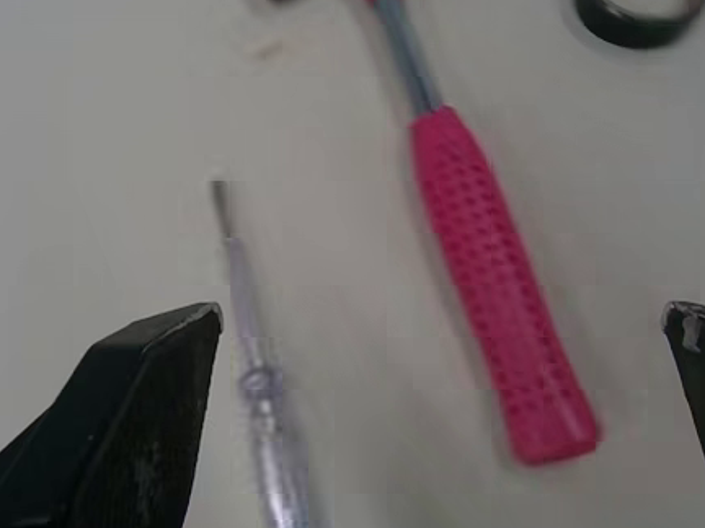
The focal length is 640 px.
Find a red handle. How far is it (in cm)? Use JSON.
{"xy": [552, 426], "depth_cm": 16.1}
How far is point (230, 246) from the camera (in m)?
0.195
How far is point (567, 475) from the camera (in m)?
0.168
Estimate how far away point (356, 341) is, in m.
0.185
